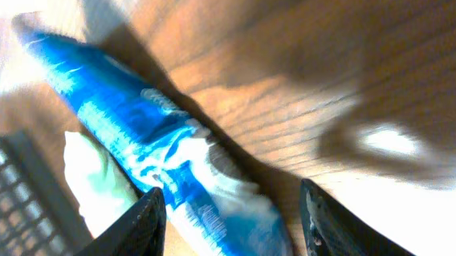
Along the approach direction, how far is the blue packet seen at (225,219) past the fingertips? Report lengths in inches. Return JSON. Answer: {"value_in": 0.5}
does the gripper's pointing line pass within 1.4 in of the blue packet
Return JSON. Answer: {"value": true}
